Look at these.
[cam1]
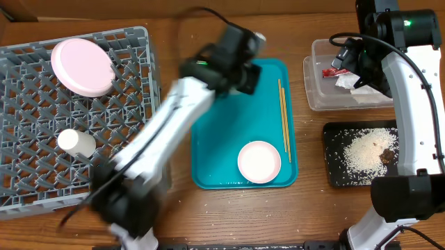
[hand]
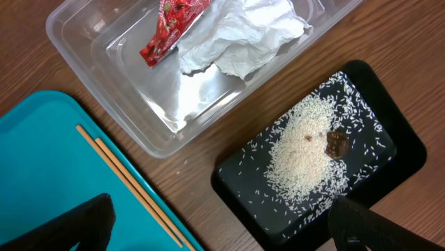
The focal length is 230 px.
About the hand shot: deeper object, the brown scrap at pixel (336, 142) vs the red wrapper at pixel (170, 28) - The brown scrap.
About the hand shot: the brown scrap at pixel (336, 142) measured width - 33 mm.
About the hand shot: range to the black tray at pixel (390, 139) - 356 mm.
